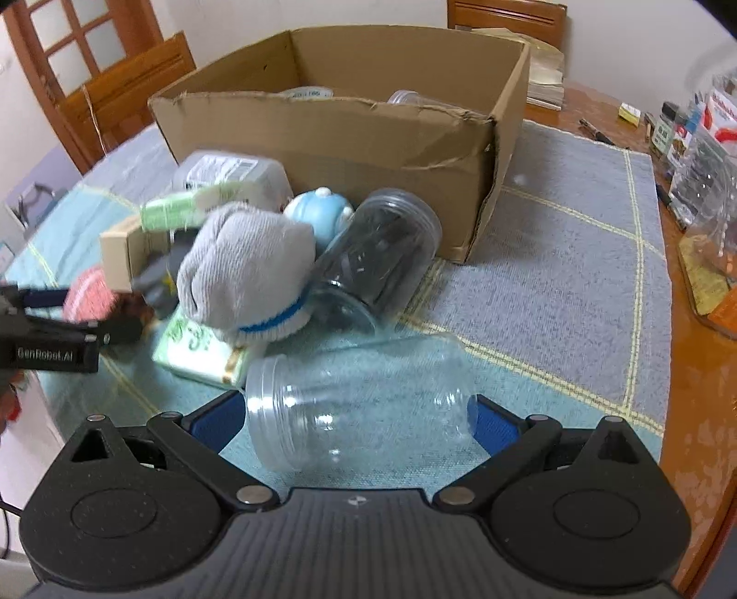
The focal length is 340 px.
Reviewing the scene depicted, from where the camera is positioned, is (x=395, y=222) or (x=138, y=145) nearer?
(x=395, y=222)

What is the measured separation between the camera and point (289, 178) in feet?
0.701

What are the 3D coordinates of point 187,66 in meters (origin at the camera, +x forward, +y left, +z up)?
(0.639, 0.444, 0.655)

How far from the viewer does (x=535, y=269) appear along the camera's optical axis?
0.203 metres

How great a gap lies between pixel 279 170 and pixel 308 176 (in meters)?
0.020

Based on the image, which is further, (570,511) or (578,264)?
(578,264)

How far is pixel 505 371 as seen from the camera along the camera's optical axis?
171 mm

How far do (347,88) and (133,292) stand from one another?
13.21 inches

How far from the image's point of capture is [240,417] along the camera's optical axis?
11.9 cm

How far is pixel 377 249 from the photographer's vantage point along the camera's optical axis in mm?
168

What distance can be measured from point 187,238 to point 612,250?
0.294m

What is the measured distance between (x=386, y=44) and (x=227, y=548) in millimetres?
406

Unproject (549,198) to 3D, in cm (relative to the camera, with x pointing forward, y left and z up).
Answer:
(24.0, -15.9, 9.7)

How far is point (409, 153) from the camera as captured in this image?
0.156 meters

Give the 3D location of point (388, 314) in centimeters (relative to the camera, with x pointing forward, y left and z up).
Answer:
(16.6, -1.5, 0.1)

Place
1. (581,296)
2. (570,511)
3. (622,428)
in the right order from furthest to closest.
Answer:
(581,296) → (622,428) → (570,511)

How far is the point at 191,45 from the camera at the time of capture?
1292 millimetres

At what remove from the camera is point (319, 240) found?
195 mm

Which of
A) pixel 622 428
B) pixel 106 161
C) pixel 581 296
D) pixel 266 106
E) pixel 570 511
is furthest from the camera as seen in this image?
pixel 106 161

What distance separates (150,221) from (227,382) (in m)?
0.106

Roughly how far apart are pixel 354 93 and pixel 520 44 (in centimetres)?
20.8

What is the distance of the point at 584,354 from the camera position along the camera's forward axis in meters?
0.168
